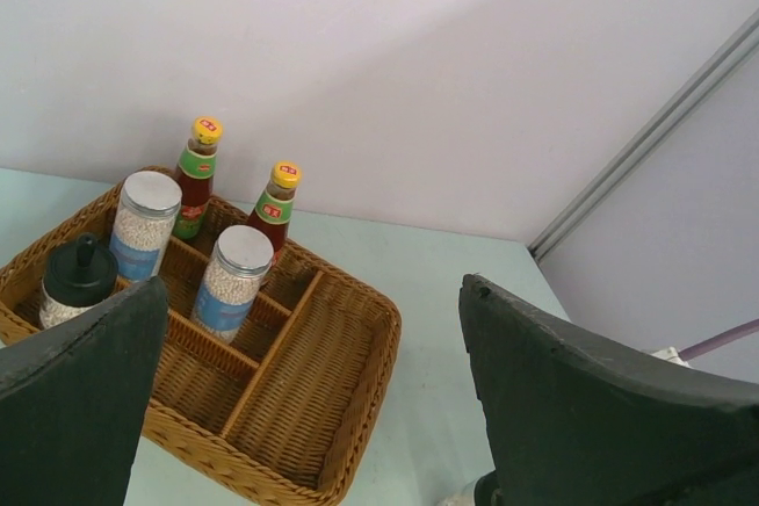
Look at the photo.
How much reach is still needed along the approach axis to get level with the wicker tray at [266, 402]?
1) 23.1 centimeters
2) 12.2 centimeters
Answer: 2
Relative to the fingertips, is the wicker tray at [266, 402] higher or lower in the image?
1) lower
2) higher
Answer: 1
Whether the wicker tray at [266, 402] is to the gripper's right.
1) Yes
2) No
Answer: 2
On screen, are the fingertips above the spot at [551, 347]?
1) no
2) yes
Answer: 2
